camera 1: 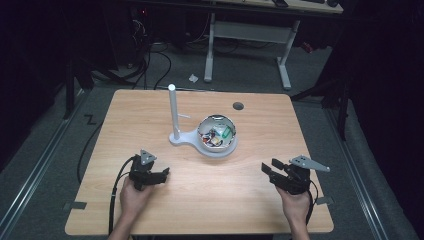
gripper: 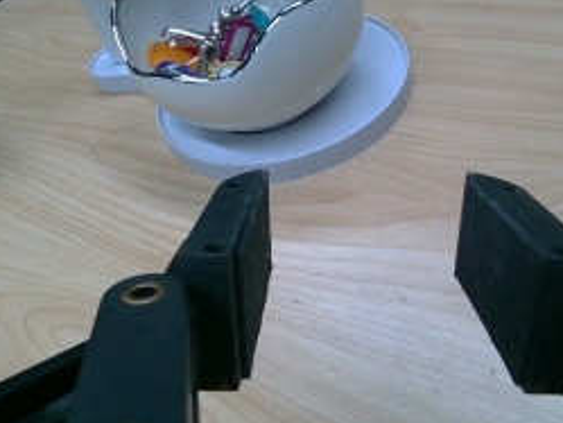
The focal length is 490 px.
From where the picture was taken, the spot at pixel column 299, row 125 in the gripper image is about 28 centimetres away.
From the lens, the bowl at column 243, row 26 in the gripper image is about 29 centimetres away.
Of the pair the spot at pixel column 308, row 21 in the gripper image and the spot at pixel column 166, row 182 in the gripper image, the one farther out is the spot at pixel column 166, row 182 in the gripper image.
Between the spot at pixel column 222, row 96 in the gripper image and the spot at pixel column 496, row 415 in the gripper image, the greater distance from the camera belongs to the spot at pixel column 222, row 96 in the gripper image.
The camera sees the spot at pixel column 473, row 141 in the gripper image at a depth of 26 centimetres.
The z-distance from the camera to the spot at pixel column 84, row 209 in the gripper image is 31 centimetres.
